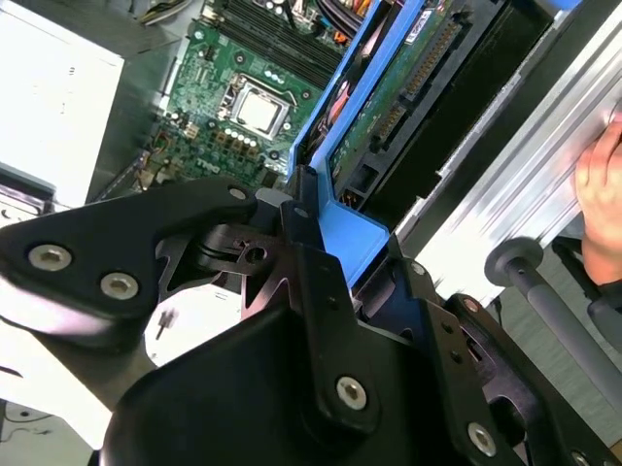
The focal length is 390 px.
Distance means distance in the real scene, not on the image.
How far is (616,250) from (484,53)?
0.548 meters

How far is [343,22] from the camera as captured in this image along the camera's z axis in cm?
31.0

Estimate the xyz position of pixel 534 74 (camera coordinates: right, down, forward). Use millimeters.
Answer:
(147, -103, 249)

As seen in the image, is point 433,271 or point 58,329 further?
point 433,271

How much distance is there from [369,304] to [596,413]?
282.8 cm

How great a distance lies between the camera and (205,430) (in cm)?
5.6

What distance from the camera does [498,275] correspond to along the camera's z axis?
0.544 meters

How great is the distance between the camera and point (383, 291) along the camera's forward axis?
128mm

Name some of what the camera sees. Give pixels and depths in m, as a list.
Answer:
- table (505, 179): 0.478 m

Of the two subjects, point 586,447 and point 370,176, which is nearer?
point 586,447

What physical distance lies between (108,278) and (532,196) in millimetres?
536

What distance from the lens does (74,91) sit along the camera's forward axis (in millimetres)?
259

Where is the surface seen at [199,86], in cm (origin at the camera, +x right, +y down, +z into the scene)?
(-11.4, -14.8, 39.3)

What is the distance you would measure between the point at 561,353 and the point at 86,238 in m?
2.361

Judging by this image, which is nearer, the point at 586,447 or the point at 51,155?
the point at 586,447

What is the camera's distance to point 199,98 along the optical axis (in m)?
0.399

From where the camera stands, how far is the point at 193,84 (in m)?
0.392

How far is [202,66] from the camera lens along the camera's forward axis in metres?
0.384
